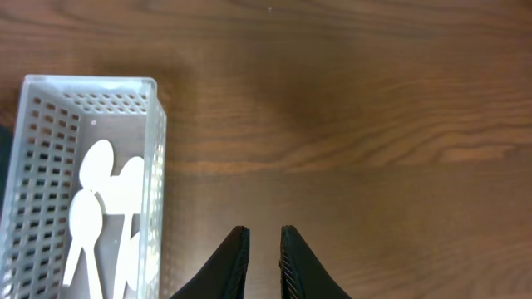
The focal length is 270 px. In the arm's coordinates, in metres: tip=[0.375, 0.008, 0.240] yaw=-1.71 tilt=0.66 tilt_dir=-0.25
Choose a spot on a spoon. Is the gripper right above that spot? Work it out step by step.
Spoon: pixel (86, 218)
Spot straight below the gripper: (246, 220)
Error right in the image ≈ -0.187 m
Error up in the image ≈ 0.000 m
Image right, in the arm's axes = (cos(yaw), sin(yaw)) = (cos(-1.71), sin(-1.71)) = (-0.139, -0.990)
Image up, in the arm's axes = (-sin(yaw), cos(yaw)) = (0.990, -0.139)
Move = error right × image right + error up × image up = -0.187 × (-0.139, -0.990) + 0.000 × (0.990, -0.139) = (0.026, 0.185) m
Target = tip + move = (0.375, 0.008) + (0.026, 0.185) = (0.401, 0.193) m
Length of the move = √(0.026² + 0.185²) = 0.187 m
Lined up (within 0.02 m)? 0.187 ≥ 0.02, so no
